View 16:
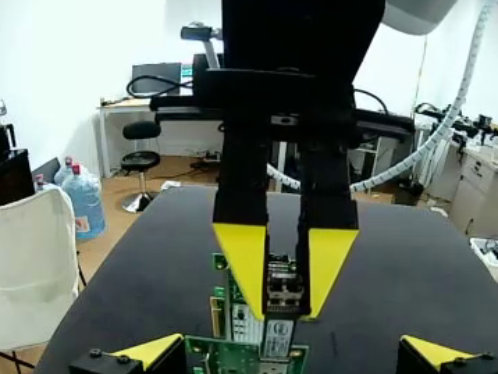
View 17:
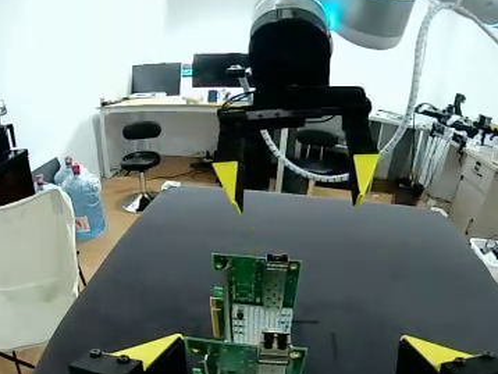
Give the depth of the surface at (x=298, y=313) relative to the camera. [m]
0.34
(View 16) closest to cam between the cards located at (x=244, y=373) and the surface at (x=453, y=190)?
cards located at (x=244, y=373)
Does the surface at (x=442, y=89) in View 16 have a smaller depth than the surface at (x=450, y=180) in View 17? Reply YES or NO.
NO
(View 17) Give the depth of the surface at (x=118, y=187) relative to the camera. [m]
2.59
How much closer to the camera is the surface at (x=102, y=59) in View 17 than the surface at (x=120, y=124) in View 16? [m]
0.44
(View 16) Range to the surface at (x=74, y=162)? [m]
1.76
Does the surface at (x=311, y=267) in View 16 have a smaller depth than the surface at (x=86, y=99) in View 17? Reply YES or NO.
YES
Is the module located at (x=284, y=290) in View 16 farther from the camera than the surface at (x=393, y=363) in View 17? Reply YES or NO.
NO
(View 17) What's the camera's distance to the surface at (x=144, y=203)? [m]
2.24
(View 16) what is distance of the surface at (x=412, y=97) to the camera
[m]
2.62
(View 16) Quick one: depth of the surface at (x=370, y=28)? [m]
0.11
